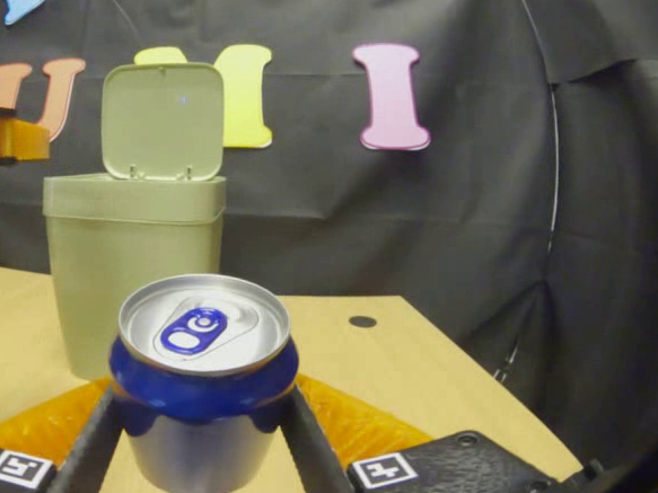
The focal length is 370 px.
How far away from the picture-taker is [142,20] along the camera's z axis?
26.37 inches

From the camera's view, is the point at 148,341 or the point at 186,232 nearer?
the point at 148,341

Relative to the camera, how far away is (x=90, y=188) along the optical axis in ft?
0.980

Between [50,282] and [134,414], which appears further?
[50,282]

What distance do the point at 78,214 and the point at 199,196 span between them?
0.433 ft

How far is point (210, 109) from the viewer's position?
47.0 cm

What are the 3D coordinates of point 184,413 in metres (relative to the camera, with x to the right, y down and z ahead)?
(-0.036, 0.055, 0.086)

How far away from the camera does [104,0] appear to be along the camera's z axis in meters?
0.625

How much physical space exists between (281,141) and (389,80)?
12.18 inches

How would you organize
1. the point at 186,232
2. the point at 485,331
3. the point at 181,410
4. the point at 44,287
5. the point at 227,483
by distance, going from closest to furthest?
1. the point at 181,410
2. the point at 227,483
3. the point at 186,232
4. the point at 44,287
5. the point at 485,331

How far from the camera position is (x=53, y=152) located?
2.210 ft

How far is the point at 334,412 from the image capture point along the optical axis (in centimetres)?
11.3

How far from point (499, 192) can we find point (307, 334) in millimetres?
606

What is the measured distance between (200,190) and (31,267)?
74.7 cm

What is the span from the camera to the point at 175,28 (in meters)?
0.694

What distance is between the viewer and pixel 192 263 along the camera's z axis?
0.355 m

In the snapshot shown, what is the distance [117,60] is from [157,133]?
0.476 m

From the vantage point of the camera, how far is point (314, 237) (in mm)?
821

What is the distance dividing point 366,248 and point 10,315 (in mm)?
765

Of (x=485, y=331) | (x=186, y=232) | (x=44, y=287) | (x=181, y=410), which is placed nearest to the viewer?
(x=181, y=410)

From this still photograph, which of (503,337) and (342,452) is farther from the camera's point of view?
(503,337)

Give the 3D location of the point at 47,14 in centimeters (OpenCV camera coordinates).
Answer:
(-72.7, -76.9, 58.0)

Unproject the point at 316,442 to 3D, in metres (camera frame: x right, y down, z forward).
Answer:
(0.002, 0.065, 0.093)
